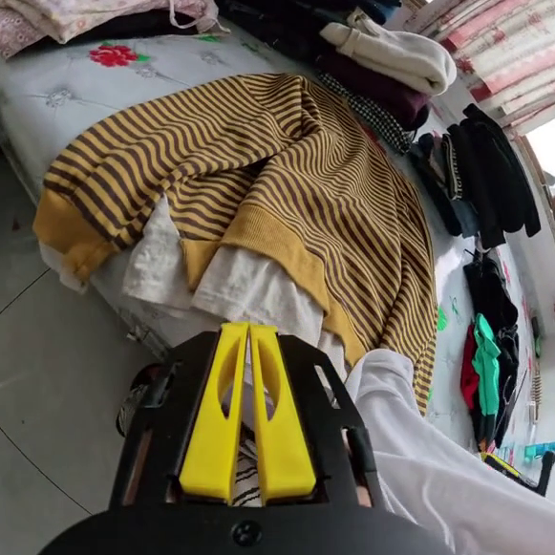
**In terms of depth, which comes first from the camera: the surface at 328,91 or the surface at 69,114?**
The surface at 69,114

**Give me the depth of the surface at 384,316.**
40.2 centimeters

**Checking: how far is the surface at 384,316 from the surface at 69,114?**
51.5 centimeters

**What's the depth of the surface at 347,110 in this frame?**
56.7 centimeters

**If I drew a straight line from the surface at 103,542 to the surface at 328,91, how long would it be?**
73.8 centimeters

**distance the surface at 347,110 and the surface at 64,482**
143.5 centimeters

